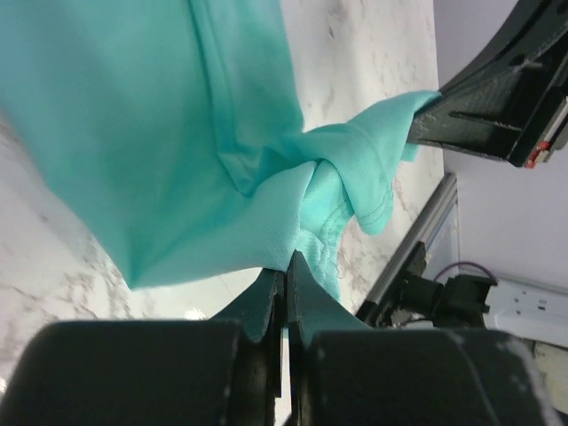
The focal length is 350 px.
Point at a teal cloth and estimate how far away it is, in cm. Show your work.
Position in the image: (154, 113)
Endpoints: (20, 134), (412, 154)
Apparent size = √((412 - 20)² + (154 - 134)²) = 393 px
Physical size ≈ 23.5 cm
Depth = focal length × physical size / apparent size = 350 × 23.5 / 393 = 20.9 cm
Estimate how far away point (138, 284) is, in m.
0.231
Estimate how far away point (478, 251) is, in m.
0.845
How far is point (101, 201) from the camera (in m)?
0.213
